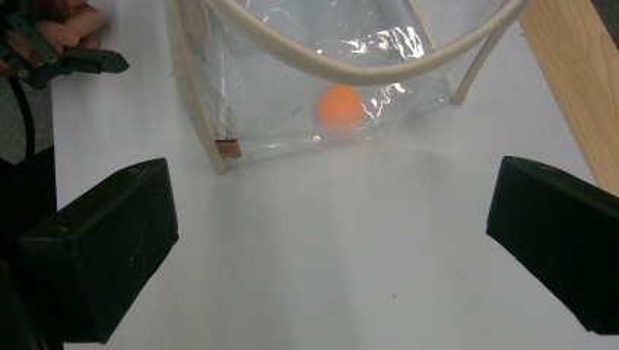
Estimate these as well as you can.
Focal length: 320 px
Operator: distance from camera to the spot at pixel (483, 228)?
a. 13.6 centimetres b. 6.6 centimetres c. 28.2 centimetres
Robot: c
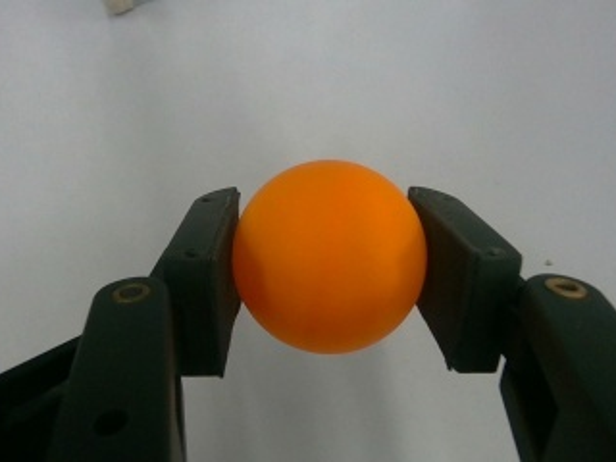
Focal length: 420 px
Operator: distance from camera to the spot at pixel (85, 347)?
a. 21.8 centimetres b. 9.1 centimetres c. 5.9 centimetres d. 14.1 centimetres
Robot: c
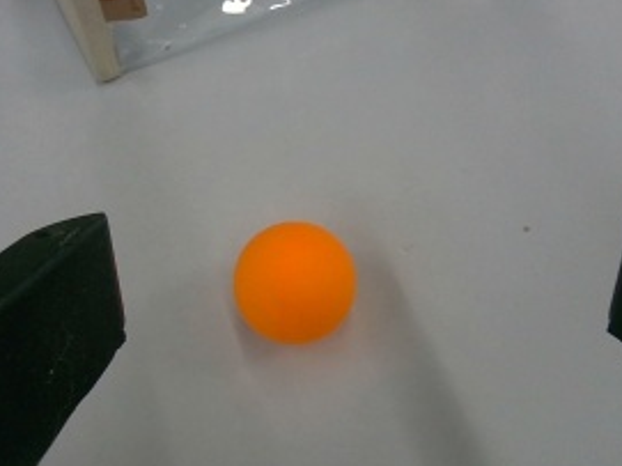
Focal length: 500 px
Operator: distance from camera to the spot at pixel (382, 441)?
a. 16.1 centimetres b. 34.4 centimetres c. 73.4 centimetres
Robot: a
